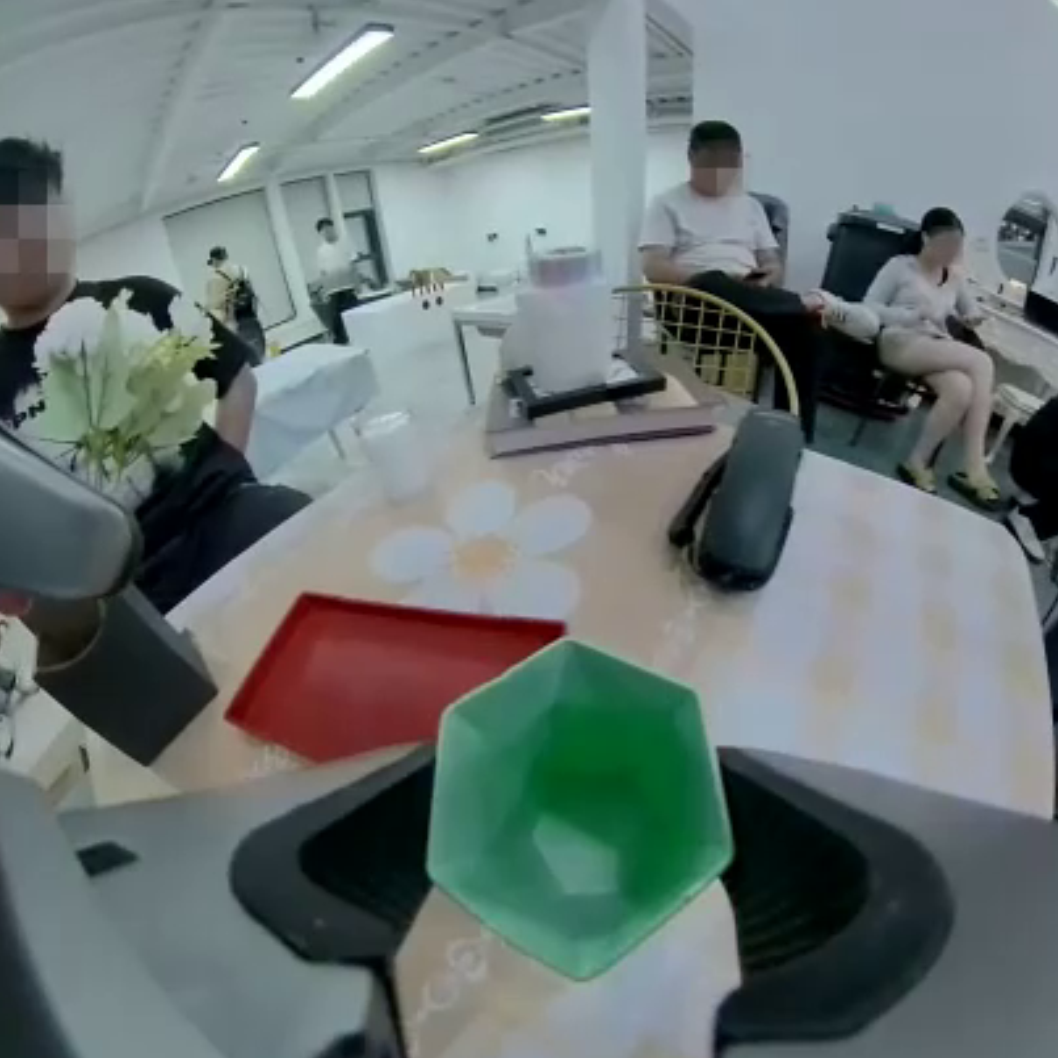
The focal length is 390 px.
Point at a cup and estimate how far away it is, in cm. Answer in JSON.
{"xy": [395, 450], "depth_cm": 31.5}
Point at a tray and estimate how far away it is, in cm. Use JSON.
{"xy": [350, 678], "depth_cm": 21.4}
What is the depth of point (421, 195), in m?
3.81
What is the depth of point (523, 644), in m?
0.23
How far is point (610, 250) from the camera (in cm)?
191.3
